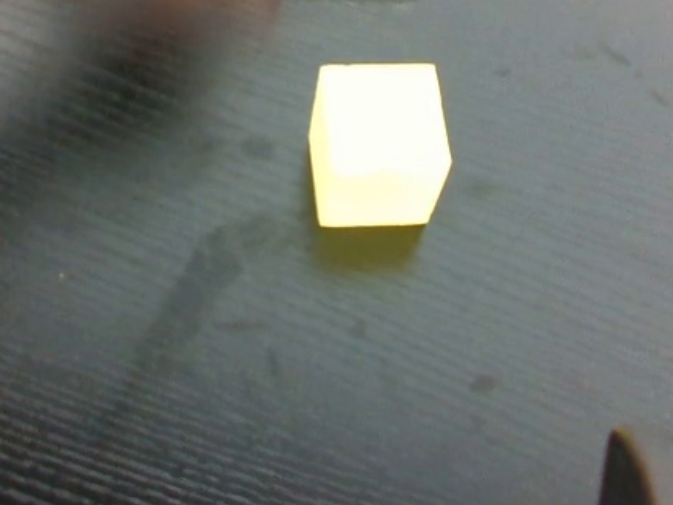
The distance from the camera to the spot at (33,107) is 31 cm.
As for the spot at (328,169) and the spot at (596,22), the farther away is the spot at (596,22).
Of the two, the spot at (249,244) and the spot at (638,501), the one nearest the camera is the spot at (638,501).
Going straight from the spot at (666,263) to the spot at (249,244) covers 14 cm.
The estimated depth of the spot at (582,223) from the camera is 32 cm.
